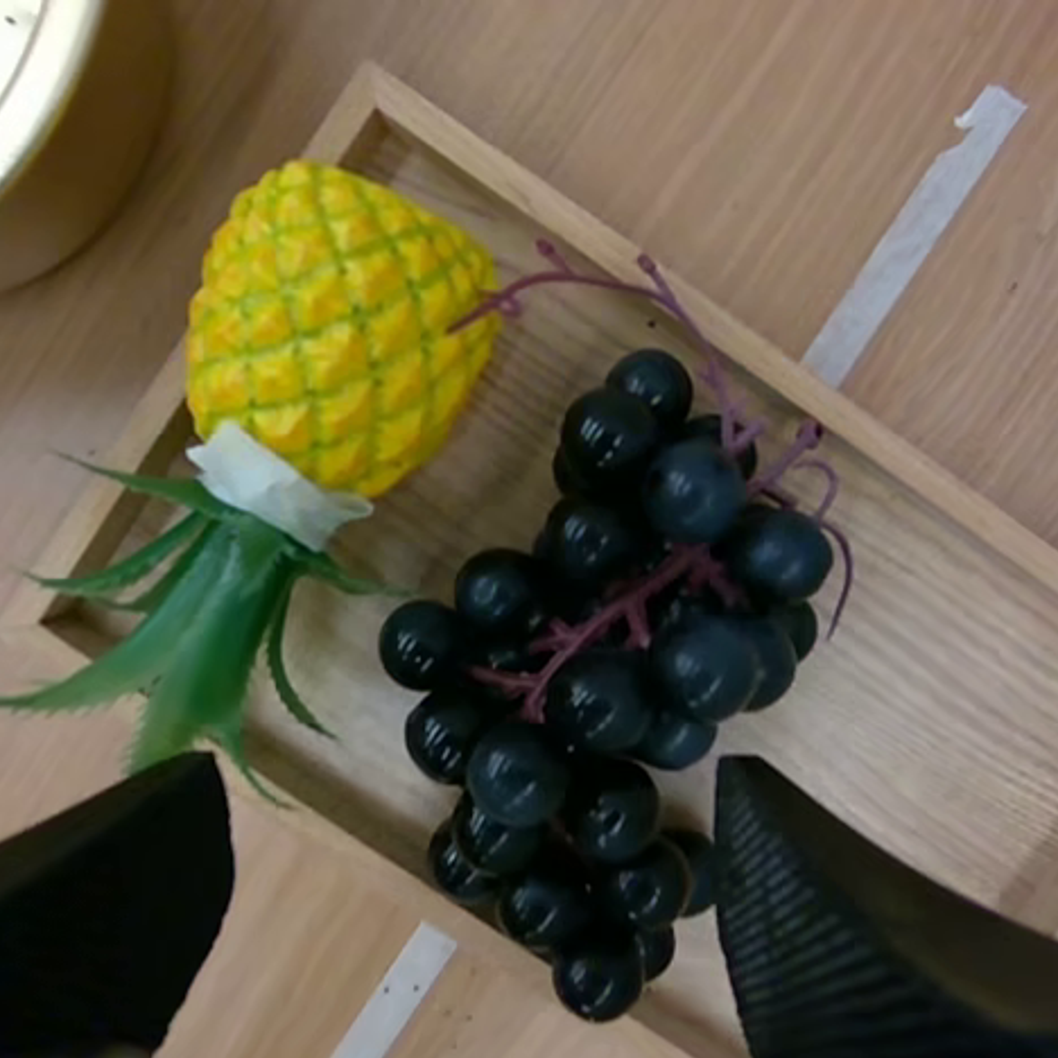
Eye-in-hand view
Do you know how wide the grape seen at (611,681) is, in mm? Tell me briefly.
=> The grape seen at (611,681) is roughly 20 mm across.
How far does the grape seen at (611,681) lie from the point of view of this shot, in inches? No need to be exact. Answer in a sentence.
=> In this image, the depth of the grape seen at (611,681) is roughly 7 in.
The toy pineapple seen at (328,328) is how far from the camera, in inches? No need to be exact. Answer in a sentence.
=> In camera coordinates, the toy pineapple seen at (328,328) has a depth of 6 in.
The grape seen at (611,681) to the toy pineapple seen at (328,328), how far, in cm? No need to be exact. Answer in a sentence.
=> The actual distance between the grape seen at (611,681) and the toy pineapple seen at (328,328) is close to 9 cm.
